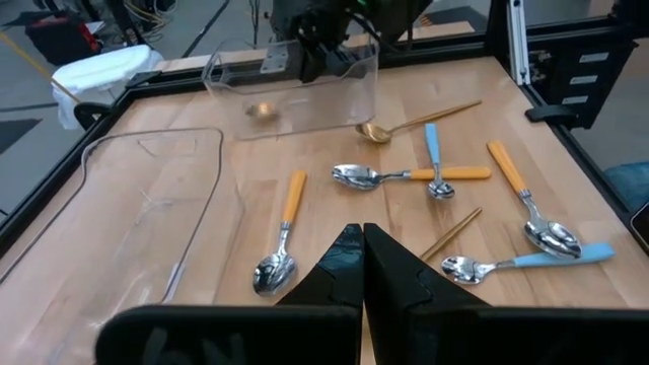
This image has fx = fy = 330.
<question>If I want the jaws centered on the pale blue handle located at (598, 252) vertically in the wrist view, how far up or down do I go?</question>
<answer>107 mm down</answer>
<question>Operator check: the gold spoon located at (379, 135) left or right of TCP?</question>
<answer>right</answer>
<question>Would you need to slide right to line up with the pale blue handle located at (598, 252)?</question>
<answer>yes</answer>
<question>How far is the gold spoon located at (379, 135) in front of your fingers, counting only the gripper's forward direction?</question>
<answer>366 mm</answer>
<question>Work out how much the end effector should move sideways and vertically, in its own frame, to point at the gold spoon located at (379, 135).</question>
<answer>63 mm right and 36 mm down</answer>
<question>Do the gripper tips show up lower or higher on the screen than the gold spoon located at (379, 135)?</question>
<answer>lower</answer>
